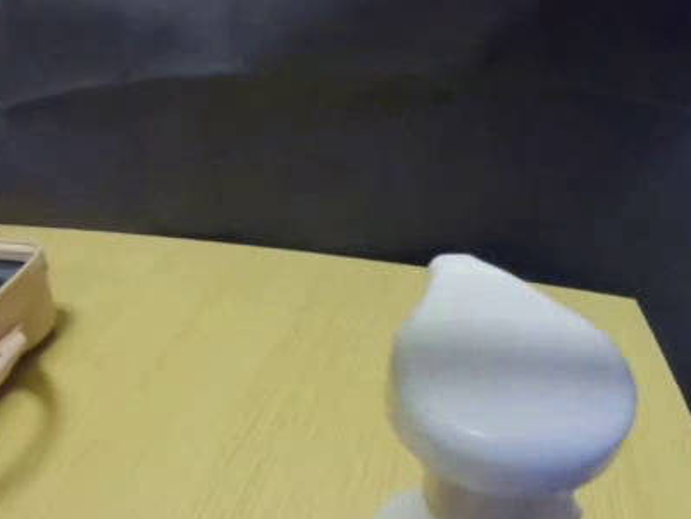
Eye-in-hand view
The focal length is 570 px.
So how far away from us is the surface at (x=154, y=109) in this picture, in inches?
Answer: 23.9 in
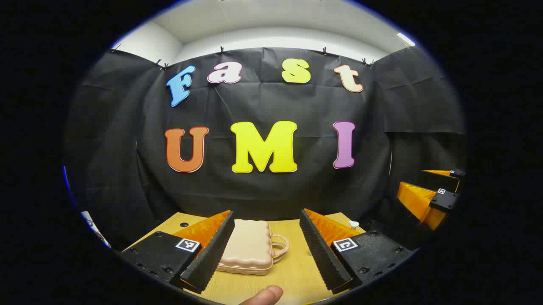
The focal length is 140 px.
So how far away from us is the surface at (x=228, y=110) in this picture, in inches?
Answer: 25.8 in
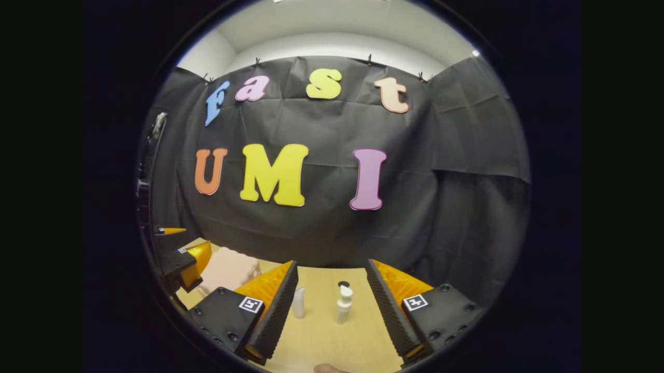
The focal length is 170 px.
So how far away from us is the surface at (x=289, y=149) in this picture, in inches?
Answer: 29.9 in
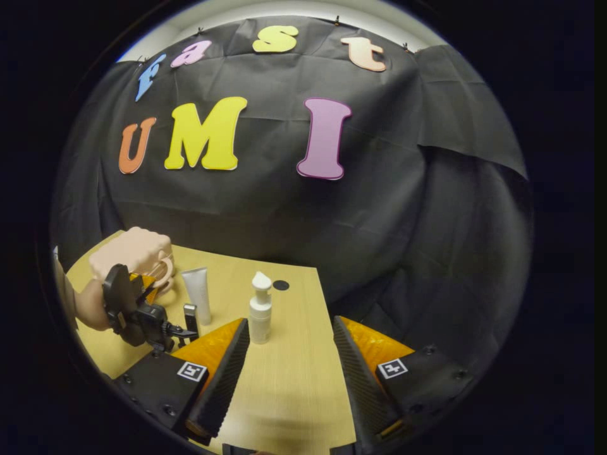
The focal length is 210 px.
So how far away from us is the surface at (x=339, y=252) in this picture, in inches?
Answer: 33.2 in
